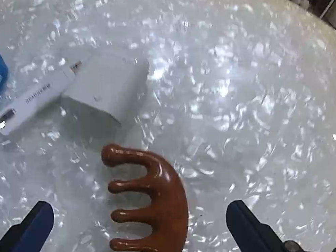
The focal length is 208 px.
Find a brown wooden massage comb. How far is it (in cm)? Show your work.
Location: (156, 212)
Edges: (110, 214), (188, 212)
Apparent size = sqrt((188 - 110)^2 + (214 - 212)^2) = 78 px
Real size ≈ 5.5 cm
Distance = focal length * real size / apparent size = 208 * 5.5 / 78 = 14.7 cm
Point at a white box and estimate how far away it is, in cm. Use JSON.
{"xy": [111, 91], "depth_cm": 15.3}
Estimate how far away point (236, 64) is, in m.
0.195
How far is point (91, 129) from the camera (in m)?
0.172
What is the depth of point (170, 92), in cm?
18.4
